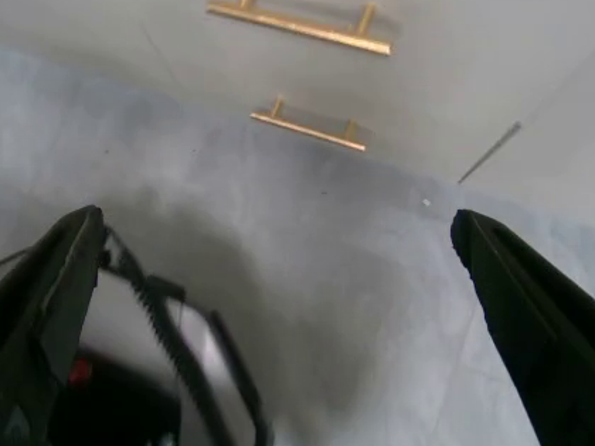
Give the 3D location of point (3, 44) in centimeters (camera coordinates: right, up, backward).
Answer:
(-48.5, 29.5, -72.1)

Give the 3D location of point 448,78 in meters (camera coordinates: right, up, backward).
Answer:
(0.130, 0.126, -0.423)

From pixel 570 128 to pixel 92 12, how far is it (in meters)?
0.504

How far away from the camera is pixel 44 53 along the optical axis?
699 mm

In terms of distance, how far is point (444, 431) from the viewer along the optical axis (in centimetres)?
68.4

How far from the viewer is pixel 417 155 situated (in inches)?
24.07

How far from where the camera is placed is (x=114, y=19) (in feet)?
1.678

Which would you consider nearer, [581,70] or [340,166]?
[581,70]

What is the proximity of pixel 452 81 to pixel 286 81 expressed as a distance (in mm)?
181

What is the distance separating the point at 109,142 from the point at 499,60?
2.128ft

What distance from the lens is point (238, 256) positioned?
75.6 centimetres

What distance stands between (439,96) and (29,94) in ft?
2.475

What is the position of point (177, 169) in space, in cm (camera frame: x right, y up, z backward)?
(-20.7, 9.3, -78.6)

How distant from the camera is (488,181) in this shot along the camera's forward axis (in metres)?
0.625

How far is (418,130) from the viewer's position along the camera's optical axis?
21.35 inches

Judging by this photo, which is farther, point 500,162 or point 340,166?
point 340,166

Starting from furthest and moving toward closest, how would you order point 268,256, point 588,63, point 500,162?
point 268,256
point 500,162
point 588,63

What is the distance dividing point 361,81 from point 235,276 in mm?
396

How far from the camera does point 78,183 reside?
0.790 m

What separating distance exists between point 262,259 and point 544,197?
400mm

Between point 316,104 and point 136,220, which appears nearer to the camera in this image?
point 316,104

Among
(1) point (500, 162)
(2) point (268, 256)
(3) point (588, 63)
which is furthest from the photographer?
(2) point (268, 256)

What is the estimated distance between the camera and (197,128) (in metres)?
0.801
